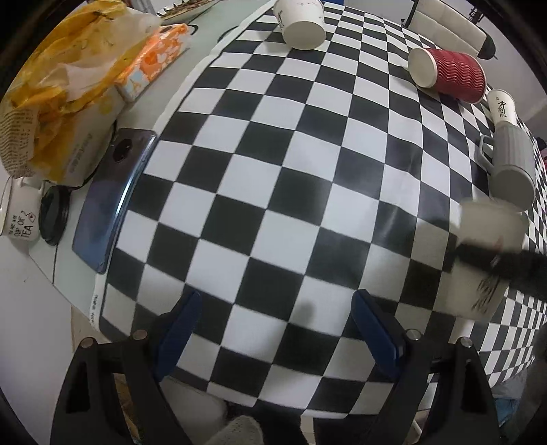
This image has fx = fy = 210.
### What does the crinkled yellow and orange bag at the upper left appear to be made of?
Thin plastic

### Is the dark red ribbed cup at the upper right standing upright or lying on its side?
The dark red ribbed cup is lying on its side.

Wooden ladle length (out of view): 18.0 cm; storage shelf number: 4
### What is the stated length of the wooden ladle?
18.0 cm

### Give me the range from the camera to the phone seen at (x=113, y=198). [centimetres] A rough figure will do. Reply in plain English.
The estimated depth of the phone seen at (x=113, y=198) from the camera is 18cm.

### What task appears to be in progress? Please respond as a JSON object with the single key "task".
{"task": "handling a light-coloured cylindrical object at the right side of a checkered surface"}

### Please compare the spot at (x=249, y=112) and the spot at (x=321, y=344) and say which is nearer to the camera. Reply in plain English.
Checking the spot at (x=249, y=112) against the spot at (x=321, y=344), the one with less depth is the spot at (x=321, y=344).

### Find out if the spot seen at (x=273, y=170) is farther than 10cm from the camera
yep

